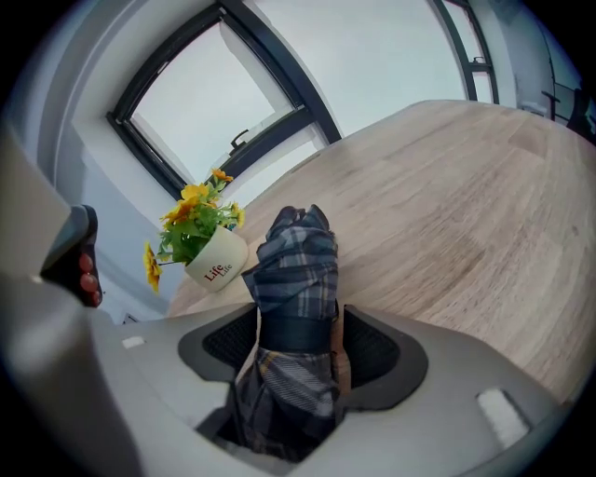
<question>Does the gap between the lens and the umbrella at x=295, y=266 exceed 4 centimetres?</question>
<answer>Yes.</answer>
